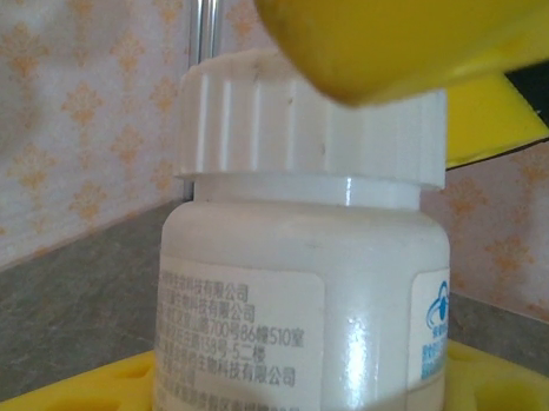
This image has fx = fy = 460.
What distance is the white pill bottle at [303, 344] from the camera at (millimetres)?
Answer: Roughly 49 mm from the viewpoint.
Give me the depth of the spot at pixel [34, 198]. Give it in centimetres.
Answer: Somewhere near 53.2 cm.
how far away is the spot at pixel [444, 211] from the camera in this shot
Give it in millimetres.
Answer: I'd say 611 mm.
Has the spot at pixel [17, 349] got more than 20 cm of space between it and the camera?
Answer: Yes.
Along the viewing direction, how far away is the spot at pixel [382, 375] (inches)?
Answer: That's 2.0 in.
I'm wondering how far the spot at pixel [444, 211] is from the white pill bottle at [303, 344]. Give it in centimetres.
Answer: roughly 60.5 cm
